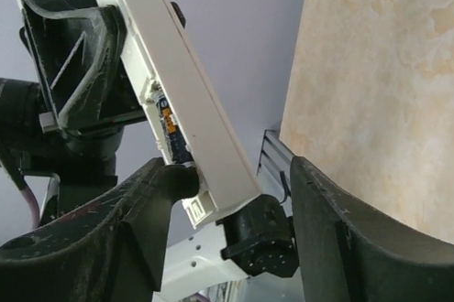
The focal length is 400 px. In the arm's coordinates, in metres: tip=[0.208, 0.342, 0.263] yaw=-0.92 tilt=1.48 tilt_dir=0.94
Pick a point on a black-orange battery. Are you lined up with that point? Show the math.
Black-orange battery: pixel (172, 134)
Where the gripper would land if lowered vertically: (229, 163)
Gap right in the picture: about -0.012 m
Gap up in the picture: about 0.013 m
Picture right, in the arm's axes = (cos(yaw), sin(yaw)) = (cos(-0.92), sin(-0.92)) = (0.606, -0.796)
Picture up, in the arm's axes = (-sin(yaw), cos(yaw)) = (0.796, 0.606)
Move = gap right * picture right + gap up * picture up = -0.012 * (0.606, -0.796) + 0.013 * (0.796, 0.606) = (0.003, 0.017) m
New position = tip + move = (0.208, 0.342) + (0.003, 0.017) = (0.211, 0.359) m
Distance to move = sqrt(0.003^2 + 0.017^2) = 0.017 m
Lined up (within 0.02 m)? 0.017 < 0.02, so yes
